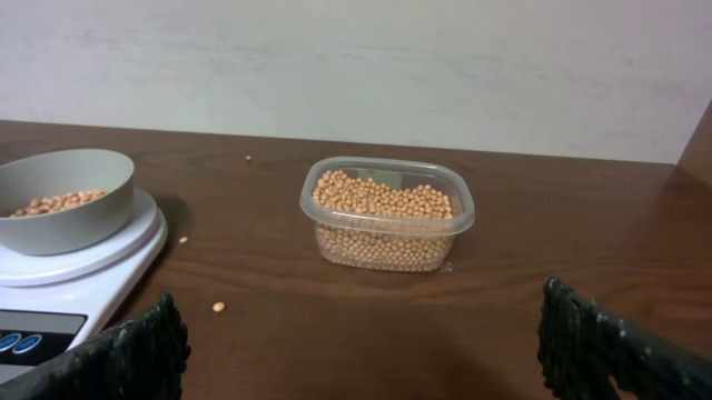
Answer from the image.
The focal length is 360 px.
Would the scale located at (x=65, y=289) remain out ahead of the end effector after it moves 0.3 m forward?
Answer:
No.
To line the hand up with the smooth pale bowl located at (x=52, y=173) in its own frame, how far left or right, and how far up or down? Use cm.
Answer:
28.6 cm to the left; 4.8 cm down.
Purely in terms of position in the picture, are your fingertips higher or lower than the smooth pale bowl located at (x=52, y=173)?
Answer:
Lower.
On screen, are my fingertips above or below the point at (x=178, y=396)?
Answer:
Above.
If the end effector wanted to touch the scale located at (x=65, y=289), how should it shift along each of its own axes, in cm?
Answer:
22.5 cm to the left; 10.9 cm down; 15.0 cm forward.
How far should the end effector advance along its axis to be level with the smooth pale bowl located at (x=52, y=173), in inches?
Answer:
9.6 in.
